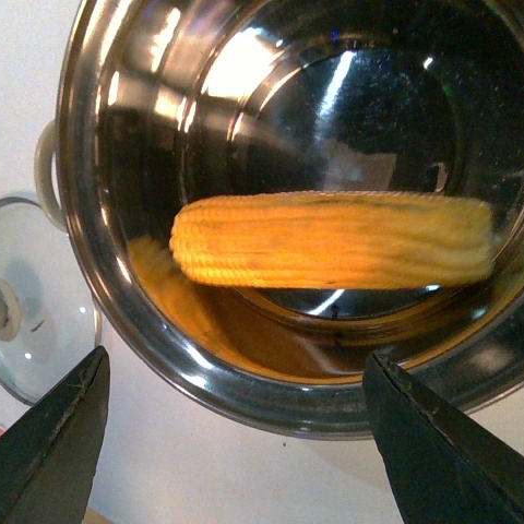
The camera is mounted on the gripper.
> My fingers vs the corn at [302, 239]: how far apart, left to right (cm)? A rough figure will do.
4 cm to the right, roughly.
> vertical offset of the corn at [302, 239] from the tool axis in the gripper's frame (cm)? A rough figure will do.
Go 2 cm down.
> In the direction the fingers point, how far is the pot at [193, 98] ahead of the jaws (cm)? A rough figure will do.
21 cm.
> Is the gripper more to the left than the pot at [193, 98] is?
No
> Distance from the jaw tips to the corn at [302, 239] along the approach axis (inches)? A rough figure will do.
Approximately 4 in.
